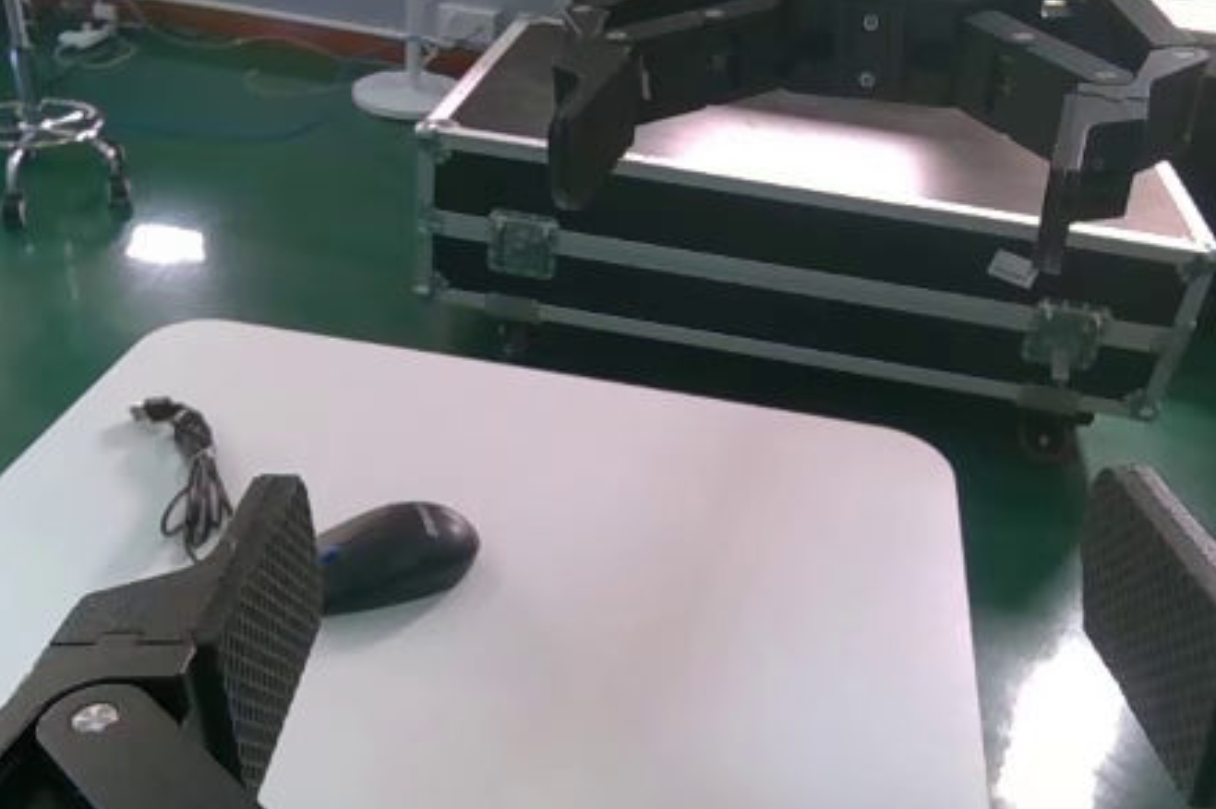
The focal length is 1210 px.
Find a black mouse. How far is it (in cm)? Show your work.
Position in the image: (394, 558)
Endpoints: (386, 509), (405, 598)
Span in pixels = √((405 − 386)² + (598 − 509)²) = 91 px
Actual span ≈ 5.2 cm
Distance from the camera = focal length × actual span / span in pixels = 1210 × 5.2 / 91 = 69.1 cm
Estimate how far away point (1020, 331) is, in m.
1.995
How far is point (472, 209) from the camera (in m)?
1.962
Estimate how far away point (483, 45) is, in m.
3.275
